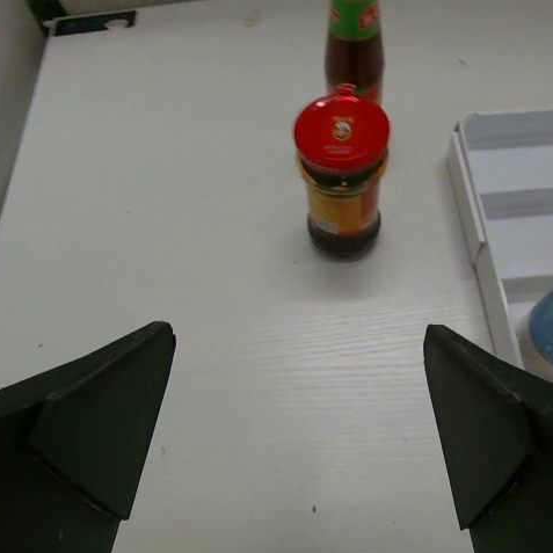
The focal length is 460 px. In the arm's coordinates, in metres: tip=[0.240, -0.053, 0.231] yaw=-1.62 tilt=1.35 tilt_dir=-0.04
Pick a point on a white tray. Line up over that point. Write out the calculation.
White tray: pixel (548, 180)
Going straight down, the gripper lands at: (320, 434)
Gap right in the picture ≈ 0.214 m
Gap up in the picture ≈ 0.225 m
Picture right, in the arm's axes = (cos(yaw), sin(yaw)) = (cos(-1.62), sin(-1.62)) = (-0.049, -0.999)
Picture up, in the arm's axes = (-sin(yaw), cos(yaw)) = (0.999, -0.049)
Move = gap right · picture right + gap up · picture up = 0.214 · (-0.049, -0.999) + 0.225 · (0.999, -0.049) = (0.214, -0.225) m
Target = tip + move = (0.240, -0.053) + (0.214, -0.225) = (0.454, -0.278) m
Distance to move = √(0.214² + (-0.225)²) = 0.311 m
Lined up before moving (within 0.02 m)? 0.311 ≥ 0.02, so no
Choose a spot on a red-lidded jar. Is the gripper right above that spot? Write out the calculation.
Red-lidded jar: pixel (342, 130)
Going straight down, the gripper lands at: (320, 434)
Gap right in the picture ≈ 0.020 m
Gap up in the picture ≈ 0.173 m
Picture right, in the arm's axes = (cos(yaw), sin(yaw)) = (cos(-1.62), sin(-1.62)) = (-0.049, -0.999)
Picture up, in the arm's axes = (-sin(yaw), cos(yaw)) = (0.999, -0.049)
Move = gap right · picture right + gap up · picture up = 0.020 · (-0.049, -0.999) + 0.173 · (0.999, -0.049) = (0.172, -0.028) m
Target = tip + move = (0.240, -0.053) + (0.172, -0.028) = (0.412, -0.081) m
Distance to move = √(0.172² + (-0.028)²) = 0.174 m
Lined up (within 0.02 m)? 0.174 ≥ 0.02, so no
